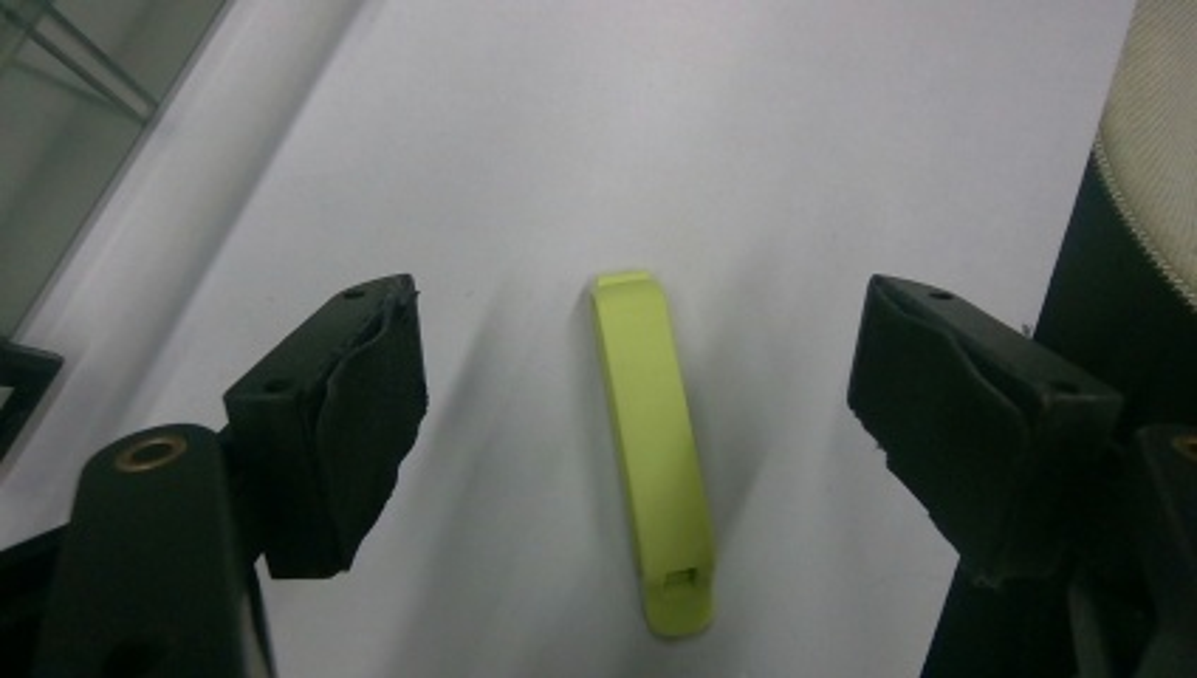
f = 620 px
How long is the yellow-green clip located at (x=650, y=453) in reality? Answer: About 6.8 centimeters.
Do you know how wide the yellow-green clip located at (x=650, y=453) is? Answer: About 1.3 centimeters.
